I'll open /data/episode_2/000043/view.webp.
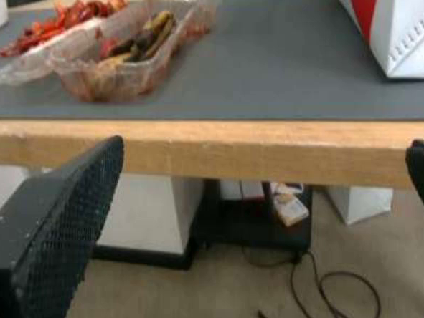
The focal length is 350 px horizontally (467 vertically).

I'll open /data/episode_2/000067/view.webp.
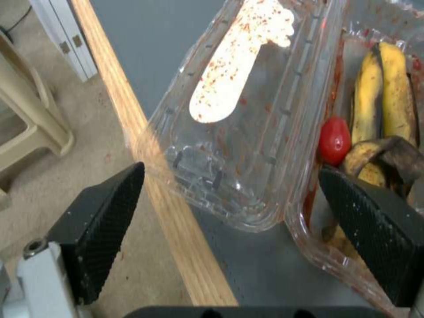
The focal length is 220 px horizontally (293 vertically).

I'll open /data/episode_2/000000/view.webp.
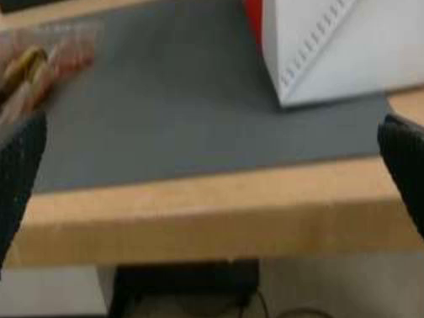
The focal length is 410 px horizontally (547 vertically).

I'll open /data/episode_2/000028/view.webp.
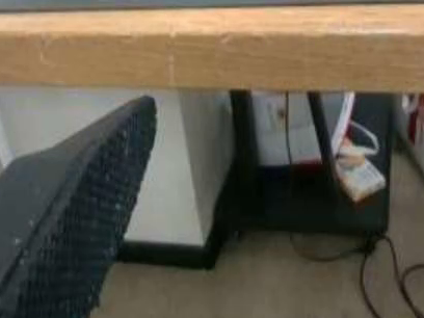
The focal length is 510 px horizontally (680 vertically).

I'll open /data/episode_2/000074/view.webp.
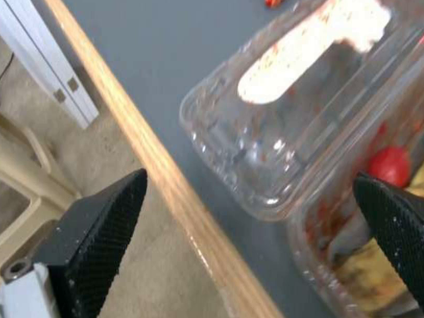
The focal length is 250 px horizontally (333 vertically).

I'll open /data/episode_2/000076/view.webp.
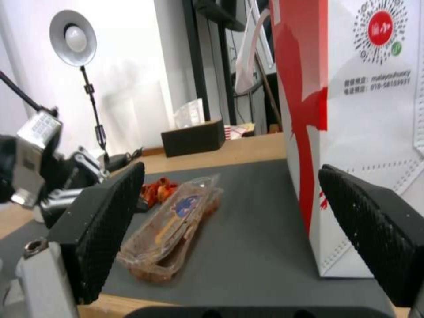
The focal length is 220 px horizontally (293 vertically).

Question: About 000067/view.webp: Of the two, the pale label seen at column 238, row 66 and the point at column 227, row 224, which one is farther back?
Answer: The pale label seen at column 238, row 66.

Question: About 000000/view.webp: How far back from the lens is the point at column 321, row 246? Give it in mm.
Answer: 194 millimetres.

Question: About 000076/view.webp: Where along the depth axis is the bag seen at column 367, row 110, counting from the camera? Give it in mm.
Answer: 202 millimetres.

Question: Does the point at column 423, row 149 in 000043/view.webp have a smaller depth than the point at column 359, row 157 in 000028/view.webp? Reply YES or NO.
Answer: YES.

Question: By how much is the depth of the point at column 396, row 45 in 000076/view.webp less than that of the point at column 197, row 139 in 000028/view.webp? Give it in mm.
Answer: 1035 millimetres.

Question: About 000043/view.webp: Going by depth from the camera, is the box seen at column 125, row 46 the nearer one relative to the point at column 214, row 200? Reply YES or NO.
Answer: YES.

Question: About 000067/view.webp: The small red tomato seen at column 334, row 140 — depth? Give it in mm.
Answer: 146 millimetres.

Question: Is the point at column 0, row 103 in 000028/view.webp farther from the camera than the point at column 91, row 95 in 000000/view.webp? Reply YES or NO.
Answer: YES.

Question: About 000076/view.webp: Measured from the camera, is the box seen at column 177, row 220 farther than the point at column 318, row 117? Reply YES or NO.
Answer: YES.

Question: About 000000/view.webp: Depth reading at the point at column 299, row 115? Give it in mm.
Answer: 244 millimetres.

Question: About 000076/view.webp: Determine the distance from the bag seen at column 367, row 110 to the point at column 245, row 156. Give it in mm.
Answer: 472 millimetres.

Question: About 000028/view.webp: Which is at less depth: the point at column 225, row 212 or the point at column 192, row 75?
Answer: The point at column 192, row 75.

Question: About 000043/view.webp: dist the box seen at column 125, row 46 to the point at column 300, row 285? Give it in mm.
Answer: 978 millimetres.

